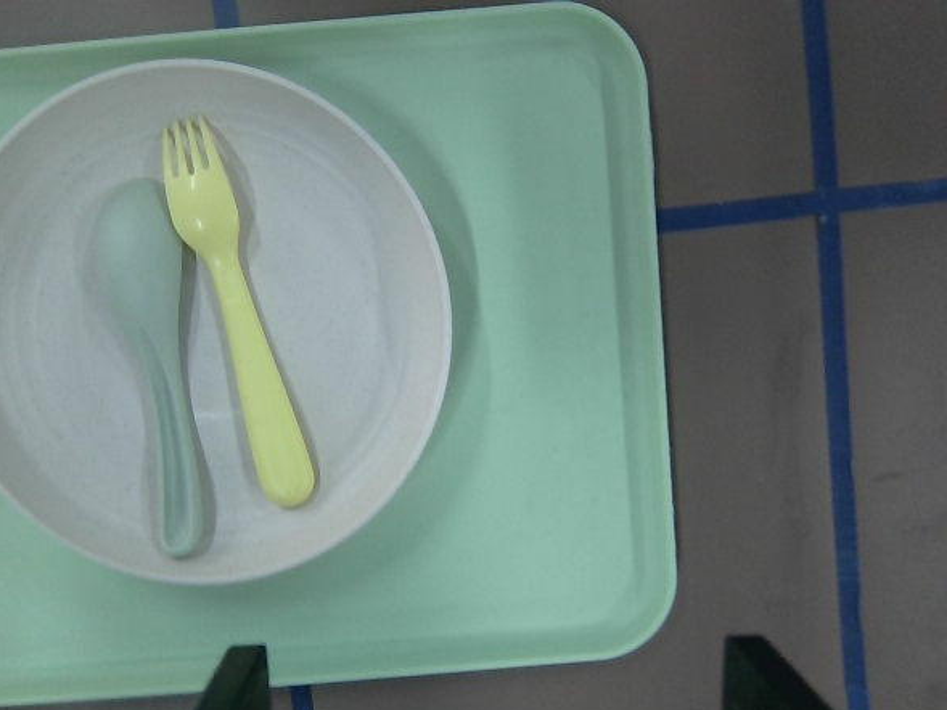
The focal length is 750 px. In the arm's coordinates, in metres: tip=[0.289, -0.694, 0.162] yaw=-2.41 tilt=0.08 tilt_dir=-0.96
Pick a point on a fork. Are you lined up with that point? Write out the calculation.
Fork: pixel (198, 191)
Where the gripper would land: (465, 522)
Gap right in the image ~ -0.098 m
Gap up in the image ~ 0.131 m
Image right, in the arm's axes = (cos(yaw), sin(yaw)) = (cos(-2.41), sin(-2.41)) = (-0.744, -0.668)
Image up, in the arm's axes = (-sin(yaw), cos(yaw)) = (0.668, -0.744)
Move = gap right * image right + gap up * image up = -0.098 * (-0.744, -0.668) + 0.131 * (0.668, -0.744) = (0.160, -0.032) m
Target = tip + move = (0.289, -0.694) + (0.160, -0.032) = (0.449, -0.726) m
Length of the move = sqrt(0.160**2 + (-0.032)**2) = 0.163 m
Lined up (within 0.02 m)? 0.163 >= 0.02, so no
